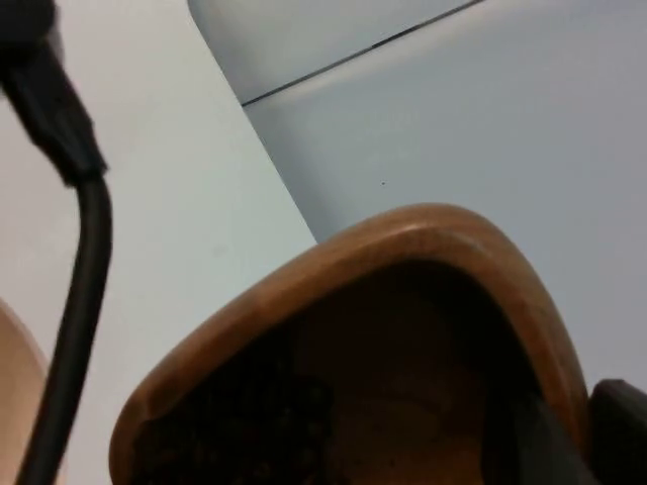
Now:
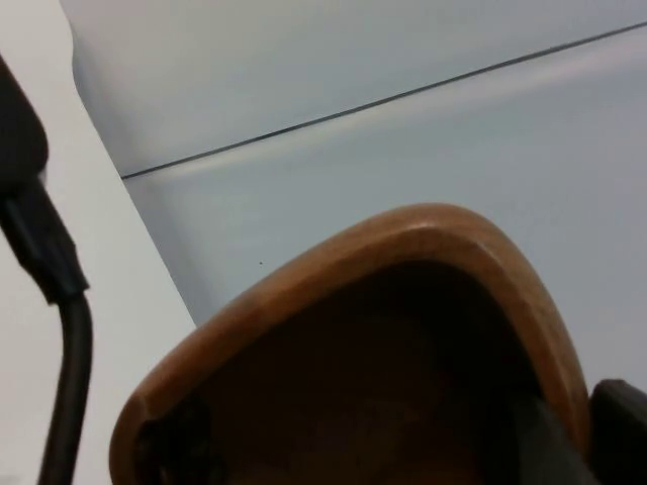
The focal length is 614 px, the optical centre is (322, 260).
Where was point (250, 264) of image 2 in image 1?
[373, 186]
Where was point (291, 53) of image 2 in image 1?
out of view
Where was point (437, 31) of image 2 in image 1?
out of view
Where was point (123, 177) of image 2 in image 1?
[244, 105]
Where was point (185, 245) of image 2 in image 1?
[308, 170]
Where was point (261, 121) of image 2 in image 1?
[376, 28]
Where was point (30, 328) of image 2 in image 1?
[163, 255]
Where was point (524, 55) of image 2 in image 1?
out of view
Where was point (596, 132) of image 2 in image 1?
out of view
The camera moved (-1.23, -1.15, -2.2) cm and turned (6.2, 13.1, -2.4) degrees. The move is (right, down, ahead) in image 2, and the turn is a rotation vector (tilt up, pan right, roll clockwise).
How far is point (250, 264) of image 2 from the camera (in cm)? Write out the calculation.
Match in image 1: (373, 186)
Lens distortion: small
Without the rotation = (373, 186) rotated by (-6.2, -13.1, 2.4) degrees = (234, 252)
Shift in x = 234 − 250 = -16 px
Pixels from centre = 234 − 322 = -88 px
Depth = (focal length × move right − pixels from centre × move ahead) ÷ shift = (614 × (-1.23) − (-88) × (-2.2)) ÷ (-16) = (-755.22 − 193.6) ÷ (-16) = -948.82 ÷ (-16) = 59.3 cm
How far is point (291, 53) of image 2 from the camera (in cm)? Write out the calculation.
Match in image 1: out of view, so can't triangulate
Depth ≈ 47.5 cm
